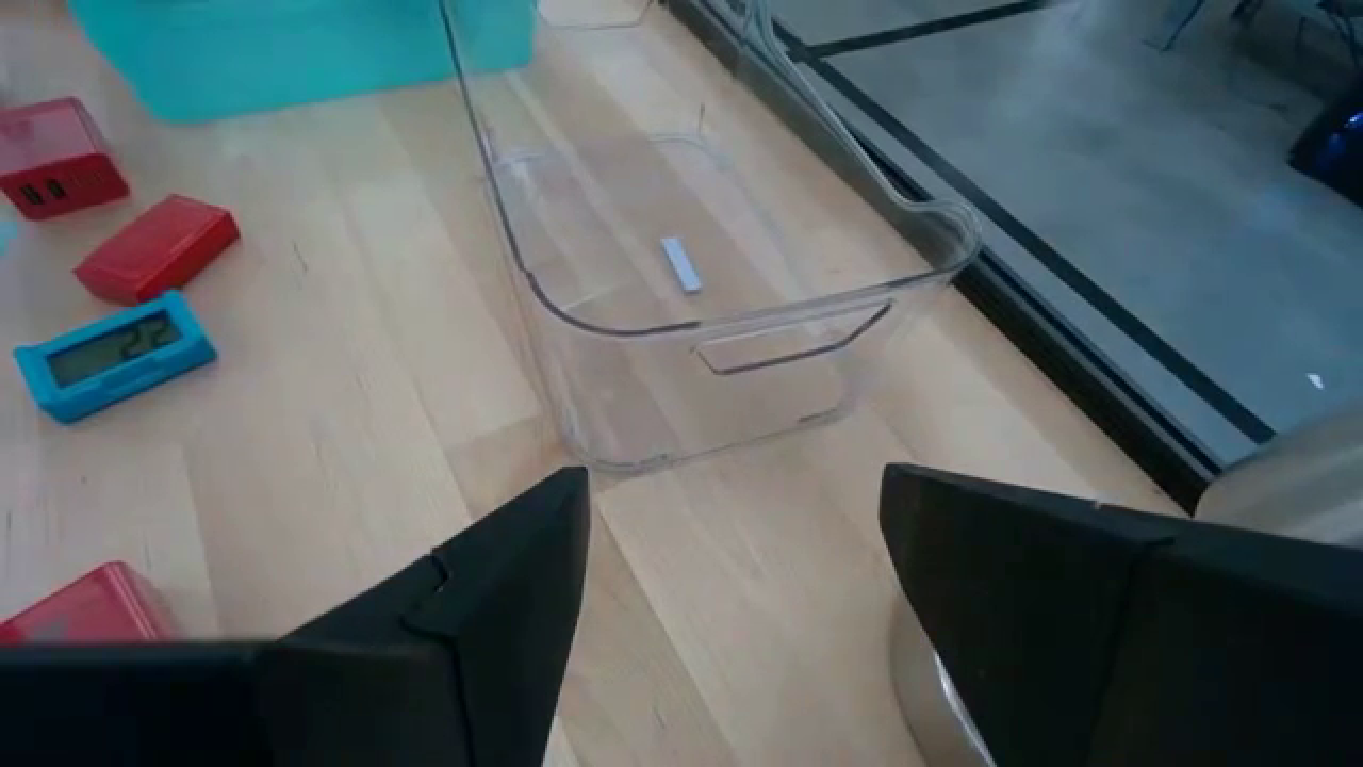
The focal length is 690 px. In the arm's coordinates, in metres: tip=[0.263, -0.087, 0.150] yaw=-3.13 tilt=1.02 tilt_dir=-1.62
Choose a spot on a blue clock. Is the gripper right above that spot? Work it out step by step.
Blue clock: at (101, 363)
Where the gripper would land: (661, 725)
Error right in the picture ≈ -0.242 m
Error up in the picture ≈ 0.129 m
Picture right, in the arm's axes = (cos(yaw), sin(yaw)) = (cos(-3.13), sin(-3.13)) = (-1.000, -0.012)
Picture up, in the arm's axes = (-sin(yaw), cos(yaw)) = (0.012, -1.000)
Move = error right * picture right + error up * picture up = -0.242 * (-1.000, -0.012) + 0.129 * (0.012, -1.000) = (0.244, -0.126) m
Target = tip + move = (0.263, -0.087) + (0.244, -0.126) = (0.507, -0.213) m
Length of the move = sqrt(0.244^2 + (-0.126)^2) = 0.275 m
Lined up (within 0.02 m)? 0.275 >= 0.02, so no
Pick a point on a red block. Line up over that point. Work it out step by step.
Red block: at (58, 173)
Where the gripper would land: (661, 725)
Error right in the picture ≈ -0.307 m
Error up in the picture ≈ 0.235 m
Picture right, in the arm's axes = (cos(yaw), sin(yaw)) = (cos(-3.13), sin(-3.13)) = (-1.000, -0.012)
Picture up, in the arm's axes = (-sin(yaw), cos(yaw)) = (0.012, -1.000)
Move = error right * picture right + error up * picture up = -0.307 * (-1.000, -0.012) + 0.235 * (0.012, -1.000) = (0.310, -0.231) m
Target = tip + move = (0.263, -0.087) + (0.310, -0.231) = (0.573, -0.318) m
Length of the move = sqrt(0.310^2 + (-0.231)^2) = 0.387 m
Already lined up (within 0.02 m)? 0.387 >= 0.02, so no
